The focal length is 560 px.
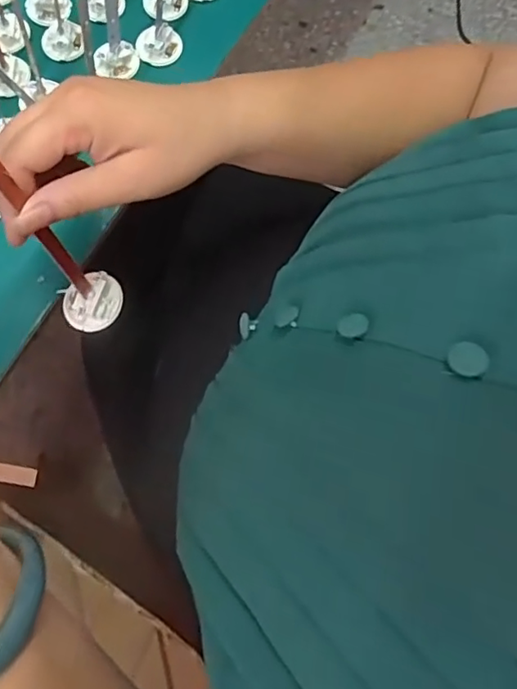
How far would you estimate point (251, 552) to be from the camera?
0.23 m

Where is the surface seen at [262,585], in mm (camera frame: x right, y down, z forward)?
(-4, 71, 220)

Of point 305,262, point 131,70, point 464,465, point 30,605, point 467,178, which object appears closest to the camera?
point 464,465

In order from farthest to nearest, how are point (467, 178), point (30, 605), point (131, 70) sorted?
point (131, 70) → point (467, 178) → point (30, 605)

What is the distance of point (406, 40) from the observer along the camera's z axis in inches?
50.61

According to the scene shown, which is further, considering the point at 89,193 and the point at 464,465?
the point at 89,193

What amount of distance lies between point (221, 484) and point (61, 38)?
0.35 meters

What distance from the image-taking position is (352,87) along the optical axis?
0.31 m

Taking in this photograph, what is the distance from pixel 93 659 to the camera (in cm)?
28.3

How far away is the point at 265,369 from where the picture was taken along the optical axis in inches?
9.95

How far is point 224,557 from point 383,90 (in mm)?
249

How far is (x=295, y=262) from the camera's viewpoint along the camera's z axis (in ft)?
0.94

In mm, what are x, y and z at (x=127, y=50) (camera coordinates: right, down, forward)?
(-104, -235, 397)

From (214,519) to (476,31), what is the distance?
143.1 centimetres

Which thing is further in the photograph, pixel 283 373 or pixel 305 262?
pixel 305 262

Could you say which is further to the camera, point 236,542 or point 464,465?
point 236,542

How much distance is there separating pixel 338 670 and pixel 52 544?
0.45m

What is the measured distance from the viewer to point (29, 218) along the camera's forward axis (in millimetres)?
245

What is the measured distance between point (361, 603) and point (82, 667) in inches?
5.11

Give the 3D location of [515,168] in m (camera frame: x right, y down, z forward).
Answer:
(0.099, -0.075, 0.241)

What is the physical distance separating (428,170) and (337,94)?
7.8 cm

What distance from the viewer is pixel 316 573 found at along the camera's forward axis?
21.3 cm

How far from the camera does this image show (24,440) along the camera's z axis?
104.5 centimetres
